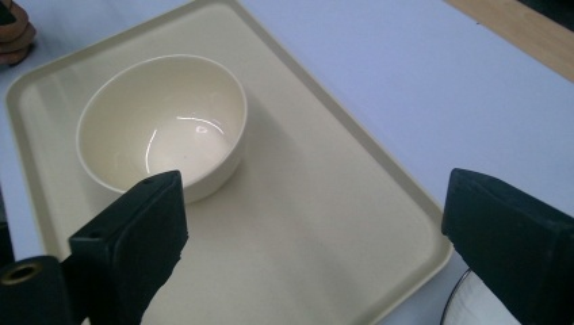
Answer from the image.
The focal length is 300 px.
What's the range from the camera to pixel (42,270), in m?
0.051 m or so.

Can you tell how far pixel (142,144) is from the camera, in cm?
27.0 cm, roughly.

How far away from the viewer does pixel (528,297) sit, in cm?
Pixel (528,297) sits about 6.3 cm away.

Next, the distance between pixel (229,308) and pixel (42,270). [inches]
Roughly 6.9 in.

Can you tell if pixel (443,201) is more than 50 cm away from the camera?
no

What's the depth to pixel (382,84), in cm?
Depth: 29.7 cm.

